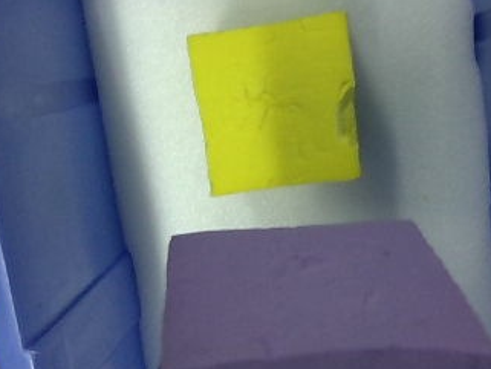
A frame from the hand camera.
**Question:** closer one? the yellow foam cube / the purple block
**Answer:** The purple block.

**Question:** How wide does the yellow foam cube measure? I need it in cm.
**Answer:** 5.7 cm.

